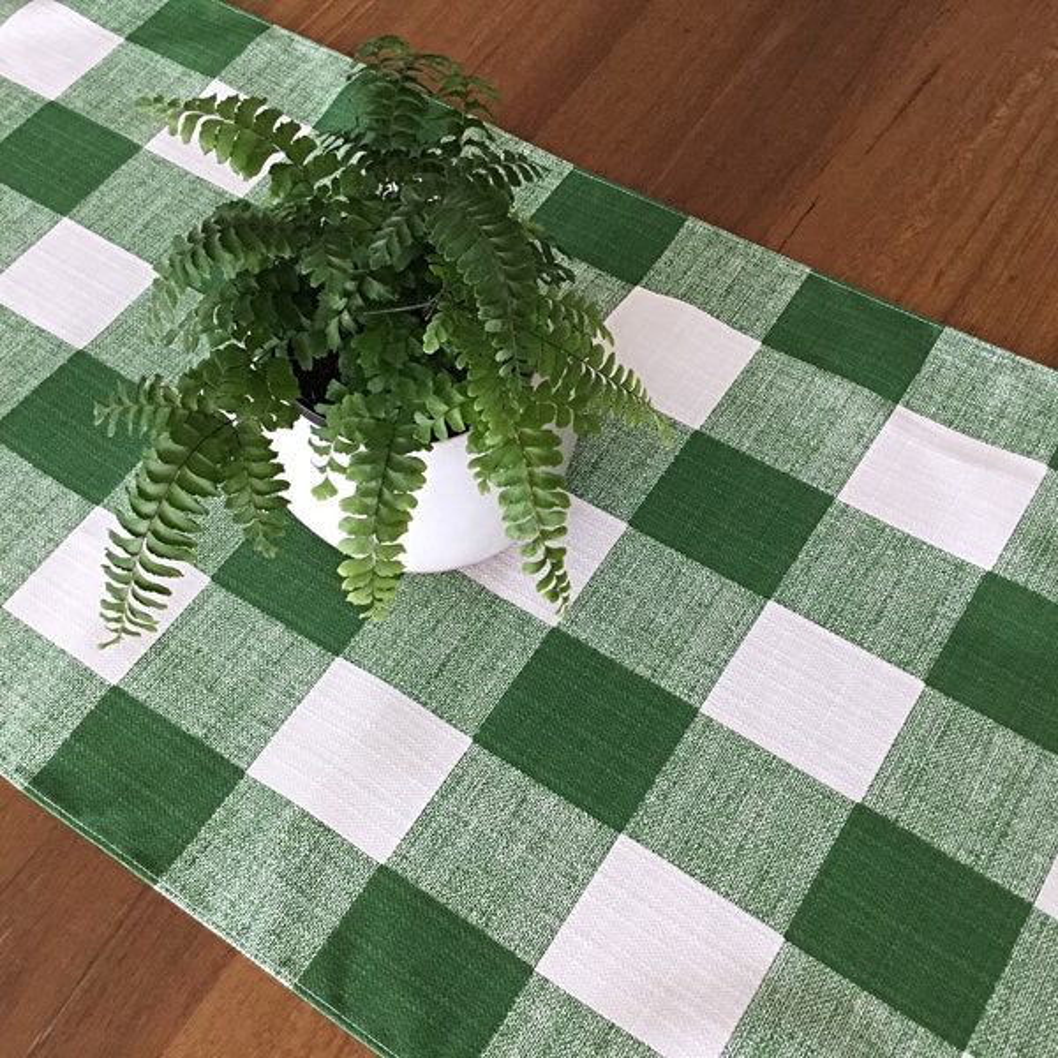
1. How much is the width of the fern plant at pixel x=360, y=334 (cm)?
17.7 cm
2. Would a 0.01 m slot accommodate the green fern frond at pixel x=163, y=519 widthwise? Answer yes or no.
No
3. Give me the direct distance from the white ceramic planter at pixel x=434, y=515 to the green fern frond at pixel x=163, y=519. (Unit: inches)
4.2 in
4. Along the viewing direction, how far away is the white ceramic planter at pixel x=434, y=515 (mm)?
626 mm
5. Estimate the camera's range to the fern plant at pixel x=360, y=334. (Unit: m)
0.566 m
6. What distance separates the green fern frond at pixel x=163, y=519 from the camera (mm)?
554 mm
